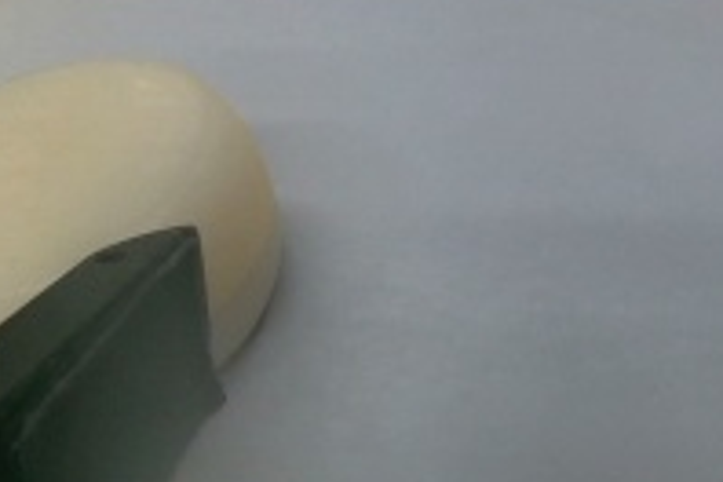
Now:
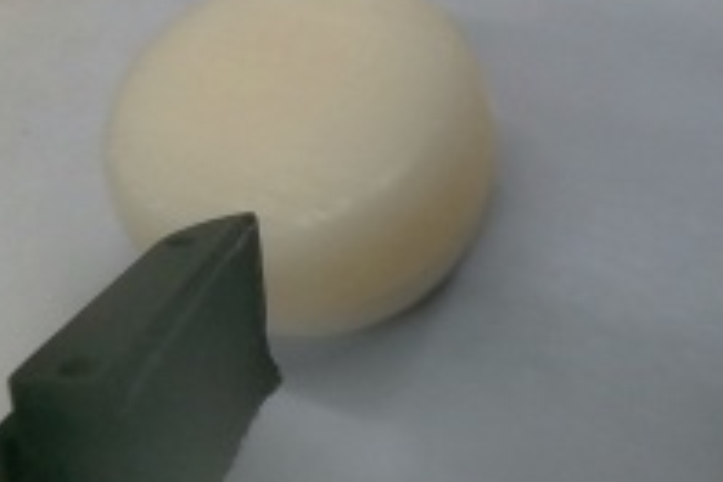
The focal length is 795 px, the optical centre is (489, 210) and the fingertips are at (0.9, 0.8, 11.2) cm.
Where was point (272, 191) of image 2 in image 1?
[38, 266]
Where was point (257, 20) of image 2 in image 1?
[25, 114]
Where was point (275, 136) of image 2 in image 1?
[42, 214]
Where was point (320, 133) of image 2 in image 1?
[89, 204]
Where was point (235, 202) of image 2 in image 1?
[1, 283]
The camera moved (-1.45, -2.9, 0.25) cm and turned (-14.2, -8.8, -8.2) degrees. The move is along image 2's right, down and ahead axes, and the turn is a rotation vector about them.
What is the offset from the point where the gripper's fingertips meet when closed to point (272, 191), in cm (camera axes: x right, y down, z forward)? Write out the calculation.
Match in image 1: (38, 266)
Lens distortion: small
Without the rotation = (38, 266) rotated by (14.2, 8.8, 8.2) degrees = (190, 17)
Disparity in y = 17 - 191 = -174 px
Pixels from centre = 17 - 210 = -193 px
Depth = (focal length * move down - pixels from centre * move ahead) / disparity = (795 * (-2.9) - (-193) * 0.25) / (-174) = (-2305.5 - (-48.25)) / (-174) = -2257.25 / (-174) = 13.0 cm
Right of the camera = (x - centre x) * depth / focal length = (272 - 489) * 13.0 / 795 = -3.5 cm
Down from the camera = (y - centre y) * depth / focal length = (191 - 210) * 13.0 / 795 = -0.3 cm
Offset = (right, down, depth) - fingertips = (-3.5, -0.3, 13.0) - (0.9, 0.8, 11.2) = (-4.4, -1.1, 1.8) cm
Would the fingertips close on that exact spot? no
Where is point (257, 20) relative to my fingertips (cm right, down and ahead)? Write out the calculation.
Match in image 1: (25, 114)
Lens distortion: small
Without the rotation = (25, 114) rotated by (14.2, 8.8, 8.2) degrees = (182, -139)
Disparity in y = -139 - 20 = -159 px
Pixels from centre = -139 - 210 = -349 px
Depth = (focal length * move down - pixels from centre * move ahead) / disparity = (795 * (-2.9) - (-349) * 0.25) / (-159) = (-2305.5 - (-87.25)) / (-159) = -2218.25 / (-159) = 14.0 cm
Right of the camera = (x - centre x) * depth / focal length = (257 - 489) * 14.0 / 795 = -4.1 cm
Down from the camera = (y - centre y) * depth / focal length = (20 - 210) * 14.0 / 795 = -3.3 cm
Offset = (right, down, depth) - fingertips = (-4.1, -3.3, 14.0) - (0.9, 0.8, 11.2) = (-5.0, -4.1, 2.8) cm
Would the fingertips close on that exact spot? no
